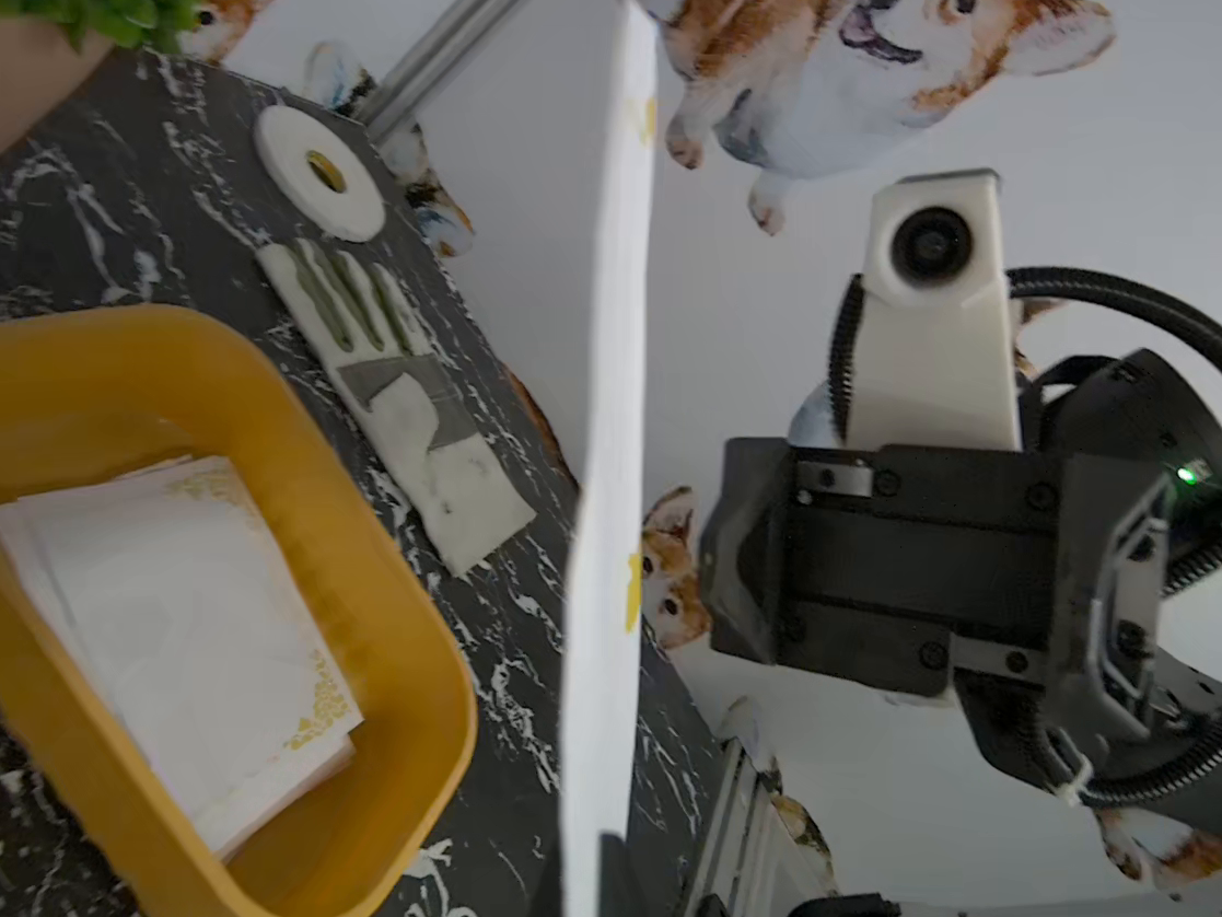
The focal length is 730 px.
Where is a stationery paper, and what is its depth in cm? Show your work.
Location: (149, 563)
Edges: (102, 484), (289, 802)
Span in the image = sqrt((289 - 102)**2 + (802 - 484)**2) = 369 px
Real span ~ 14.8 cm
Depth = focal length * real span / span in the image = 730 * 14.8 / 369 = 29.3 cm
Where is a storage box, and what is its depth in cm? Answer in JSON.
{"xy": [47, 403], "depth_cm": 30.4}
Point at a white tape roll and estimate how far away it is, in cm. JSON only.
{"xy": [310, 161], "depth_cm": 61.1}
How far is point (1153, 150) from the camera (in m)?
0.568
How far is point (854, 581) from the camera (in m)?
0.221
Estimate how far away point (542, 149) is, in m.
0.736
